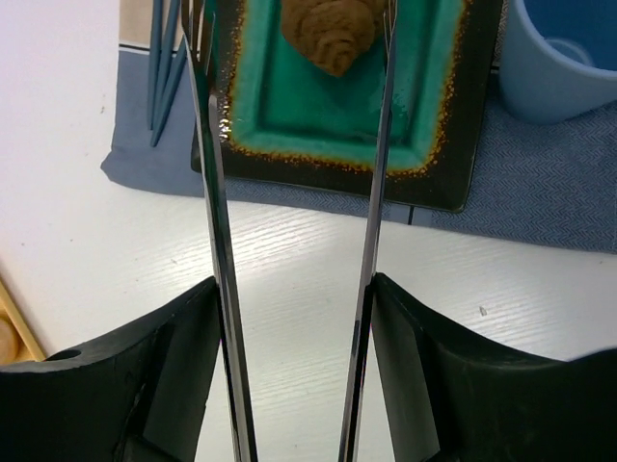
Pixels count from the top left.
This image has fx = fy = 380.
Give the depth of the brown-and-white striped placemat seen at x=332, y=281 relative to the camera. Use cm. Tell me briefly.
No brown-and-white striped placemat in view, so I can't say.
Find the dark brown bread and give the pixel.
x=328, y=34
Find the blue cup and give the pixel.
x=559, y=58
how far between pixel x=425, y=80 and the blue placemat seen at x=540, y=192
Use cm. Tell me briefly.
Roughly 11cm.
